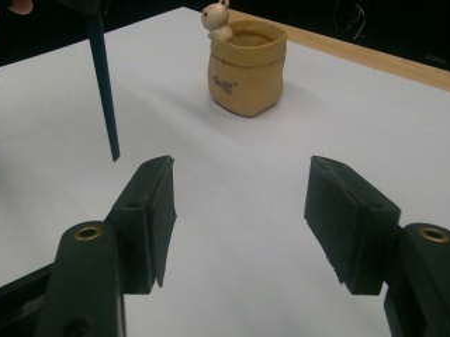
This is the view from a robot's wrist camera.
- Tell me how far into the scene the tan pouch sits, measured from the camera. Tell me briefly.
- The z-distance from the camera to the tan pouch is 282 mm.
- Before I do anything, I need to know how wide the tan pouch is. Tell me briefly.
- The tan pouch measures 73 mm across.
